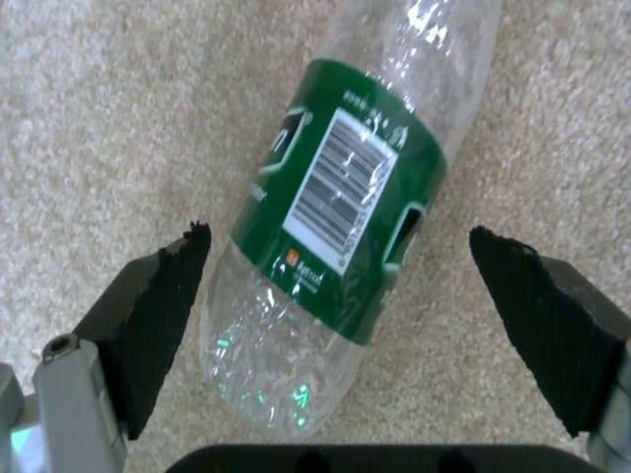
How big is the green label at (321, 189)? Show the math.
Physical span: about 5.1 cm
Edge pixels: (266, 164), (413, 232)
Span in the image = sqrt((413 - 266)^2 + (232 - 164)^2) = 162 px
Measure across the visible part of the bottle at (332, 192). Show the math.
Physical span: about 5.1 cm
Edge pixels: (267, 163), (414, 230)
Span in the image = sqrt((414 - 267)^2 + (230 - 163)^2) = 162 px
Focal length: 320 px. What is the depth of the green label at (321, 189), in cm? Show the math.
Distance from the camera = focal length * physical span / span in the image = 320 * 5.1 / 162 = 10.1 cm
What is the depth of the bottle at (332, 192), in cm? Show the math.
Distance from the camera = focal length * physical span / span in the image = 320 * 5.1 / 162 = 10.1 cm
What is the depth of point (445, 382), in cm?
16.1
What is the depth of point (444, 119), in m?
0.103
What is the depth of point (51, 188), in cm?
16.6
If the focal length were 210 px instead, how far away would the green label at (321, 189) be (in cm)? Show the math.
Distance from the camera = focal length * physical span / span in the image = 210 * 5.1 / 162 = 6.6 cm
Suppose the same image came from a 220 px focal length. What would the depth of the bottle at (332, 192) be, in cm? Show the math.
Distance from the camera = focal length * physical span / span in the image = 220 * 5.1 / 162 = 6.9 cm
